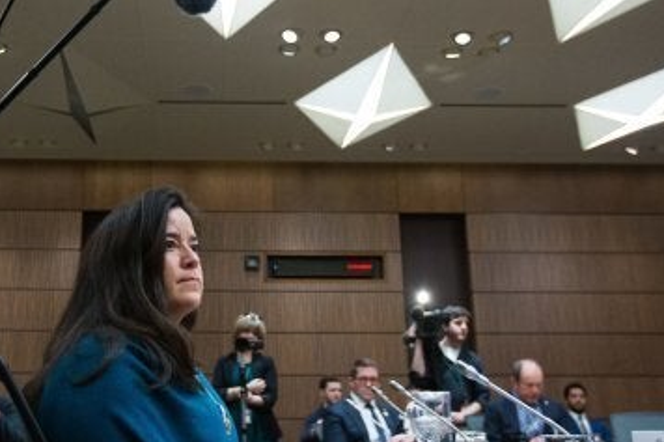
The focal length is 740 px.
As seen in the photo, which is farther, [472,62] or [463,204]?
[463,204]

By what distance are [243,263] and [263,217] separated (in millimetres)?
601

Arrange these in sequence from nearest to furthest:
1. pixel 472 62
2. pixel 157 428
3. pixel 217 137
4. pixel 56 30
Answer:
pixel 157 428 → pixel 56 30 → pixel 472 62 → pixel 217 137

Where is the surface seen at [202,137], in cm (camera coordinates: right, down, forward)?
(-136, -88, 760)

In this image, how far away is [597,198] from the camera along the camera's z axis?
916 centimetres

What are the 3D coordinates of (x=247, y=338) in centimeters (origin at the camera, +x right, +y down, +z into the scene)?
(-54, 74, 468)

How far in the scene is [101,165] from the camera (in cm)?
828

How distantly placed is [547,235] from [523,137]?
57.5 inches

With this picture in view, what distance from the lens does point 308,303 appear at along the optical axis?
8.27 m

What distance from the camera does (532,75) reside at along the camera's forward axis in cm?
666

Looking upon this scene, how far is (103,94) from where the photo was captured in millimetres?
6472

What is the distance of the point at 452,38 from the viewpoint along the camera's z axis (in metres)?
6.00

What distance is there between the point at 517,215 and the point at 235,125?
360 cm

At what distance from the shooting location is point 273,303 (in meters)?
8.21

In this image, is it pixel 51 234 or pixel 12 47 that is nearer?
pixel 12 47

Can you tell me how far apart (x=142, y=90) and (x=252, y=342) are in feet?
9.66

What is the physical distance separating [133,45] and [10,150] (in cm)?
282

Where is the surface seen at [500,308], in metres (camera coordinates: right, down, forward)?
(1.85, 0.96, 8.56)

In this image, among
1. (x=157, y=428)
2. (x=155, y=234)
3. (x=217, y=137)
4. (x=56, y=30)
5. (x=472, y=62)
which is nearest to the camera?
(x=157, y=428)

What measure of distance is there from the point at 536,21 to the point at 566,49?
544 millimetres

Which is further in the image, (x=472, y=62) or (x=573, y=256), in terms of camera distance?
(x=573, y=256)

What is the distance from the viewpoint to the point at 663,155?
8.79m

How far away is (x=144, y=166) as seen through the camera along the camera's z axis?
329 inches
